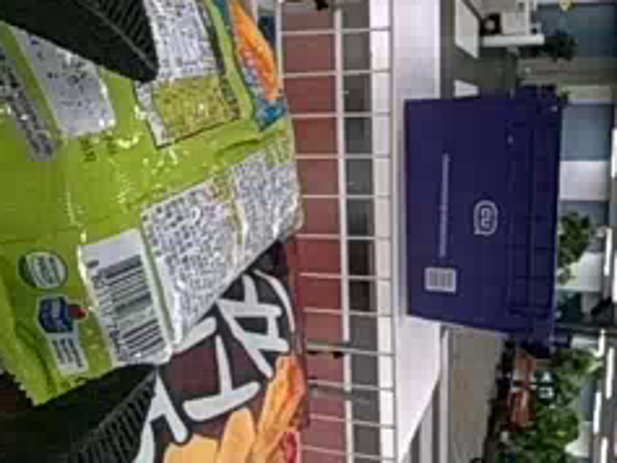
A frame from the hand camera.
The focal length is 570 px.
[request] how much behind the green bag at 24,191 is pixel 165,48
Reply in plain English.
[reply] Something like 3.1 cm.
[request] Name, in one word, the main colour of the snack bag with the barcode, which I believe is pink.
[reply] Green
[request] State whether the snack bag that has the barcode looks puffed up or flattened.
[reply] It looks puffed up.
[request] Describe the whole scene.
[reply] The view is turned on its side and shows shiny snack bags close to the camera, with dark ridged gripper fingers at the left edge. Beside them are a white wire rack and a dark blue panel with a white logo. Leafy plants and a bright indoor space are visible in the background.
